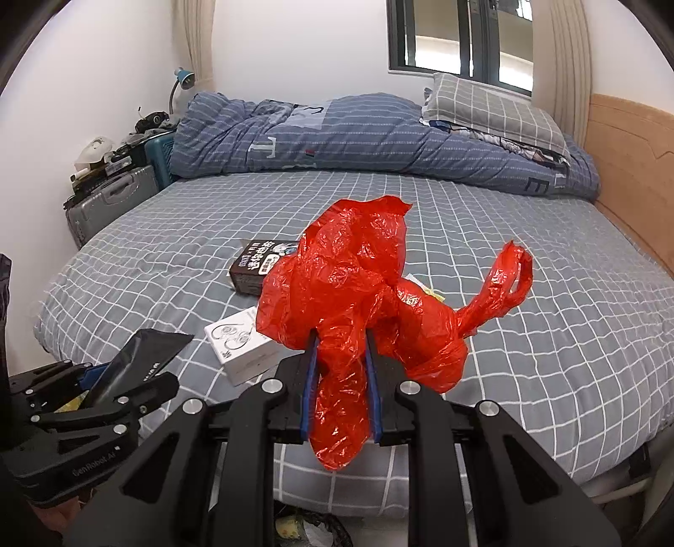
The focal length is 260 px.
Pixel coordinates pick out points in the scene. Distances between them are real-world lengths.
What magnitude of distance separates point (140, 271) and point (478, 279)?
25.49 inches

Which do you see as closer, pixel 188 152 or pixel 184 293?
pixel 184 293

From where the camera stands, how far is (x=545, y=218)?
25.17 inches

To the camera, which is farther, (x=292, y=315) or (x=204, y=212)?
(x=204, y=212)

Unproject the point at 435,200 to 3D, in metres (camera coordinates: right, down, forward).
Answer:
(0.272, -0.220, 0.712)

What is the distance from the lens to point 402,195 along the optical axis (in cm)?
74.3

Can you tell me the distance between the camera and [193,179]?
987 mm

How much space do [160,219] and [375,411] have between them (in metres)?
0.840

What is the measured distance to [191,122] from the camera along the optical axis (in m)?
0.803

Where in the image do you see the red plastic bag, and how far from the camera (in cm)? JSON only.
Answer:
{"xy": [358, 303], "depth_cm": 10.9}

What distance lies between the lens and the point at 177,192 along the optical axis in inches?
33.74

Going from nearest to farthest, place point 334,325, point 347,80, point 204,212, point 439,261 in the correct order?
point 334,325
point 439,261
point 204,212
point 347,80

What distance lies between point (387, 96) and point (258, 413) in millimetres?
1152

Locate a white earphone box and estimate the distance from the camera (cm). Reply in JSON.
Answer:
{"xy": [242, 344], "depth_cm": 24.7}

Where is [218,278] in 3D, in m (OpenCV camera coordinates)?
(-0.211, 0.007, 0.403)

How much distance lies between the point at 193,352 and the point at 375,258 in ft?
0.917

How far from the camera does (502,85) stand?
896 mm

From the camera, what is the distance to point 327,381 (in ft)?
0.322

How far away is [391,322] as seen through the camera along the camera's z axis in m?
0.119
